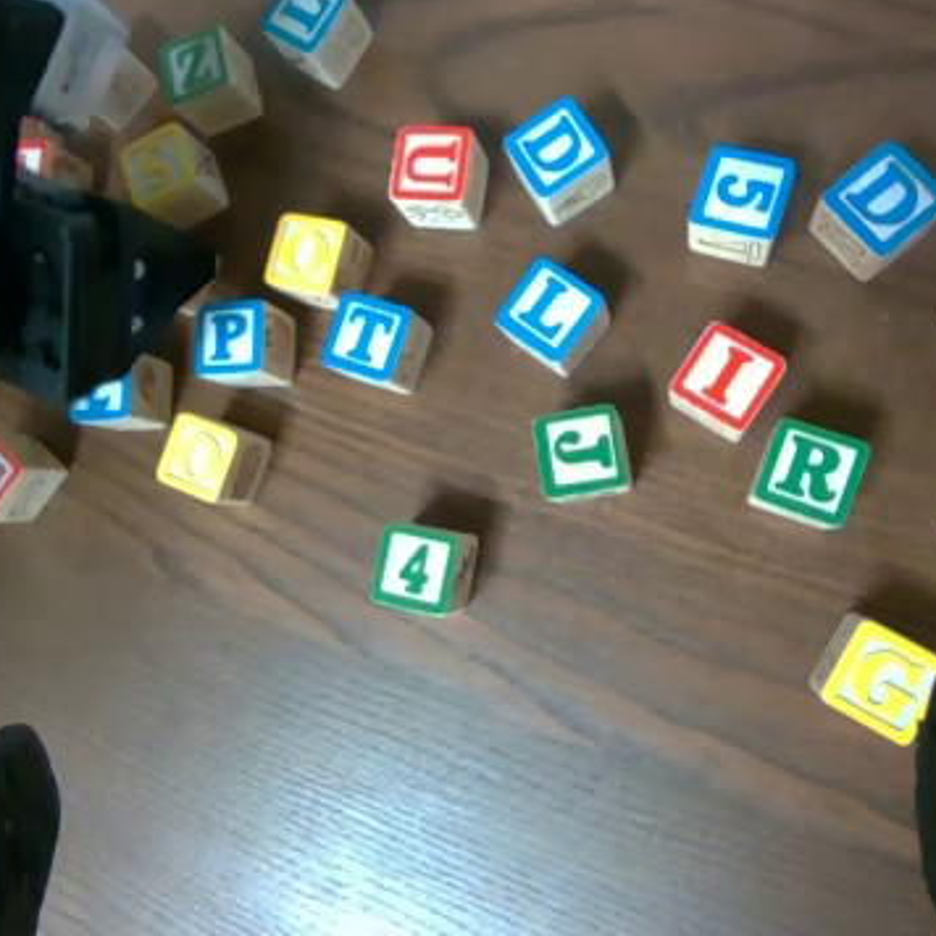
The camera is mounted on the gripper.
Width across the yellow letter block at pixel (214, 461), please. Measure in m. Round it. 0.04 m
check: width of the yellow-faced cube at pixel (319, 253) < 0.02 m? No
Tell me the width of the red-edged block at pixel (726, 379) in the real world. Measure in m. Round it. 0.03 m
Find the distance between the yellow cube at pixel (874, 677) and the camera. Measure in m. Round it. 0.27 m
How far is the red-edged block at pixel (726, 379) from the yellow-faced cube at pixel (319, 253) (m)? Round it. 0.16 m
